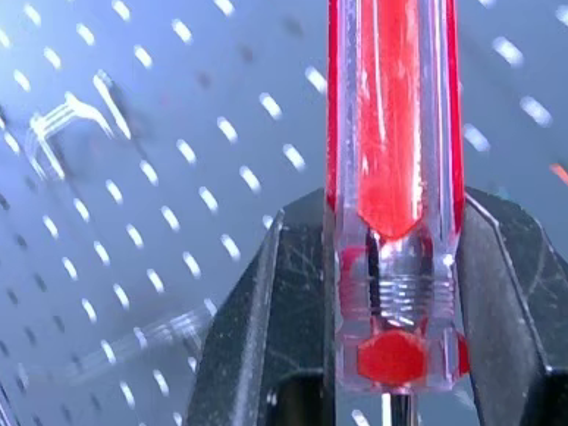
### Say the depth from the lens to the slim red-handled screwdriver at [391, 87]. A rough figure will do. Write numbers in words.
nine centimetres

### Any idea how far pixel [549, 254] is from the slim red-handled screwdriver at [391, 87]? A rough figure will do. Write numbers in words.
four centimetres

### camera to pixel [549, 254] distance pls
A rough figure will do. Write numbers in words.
seven centimetres

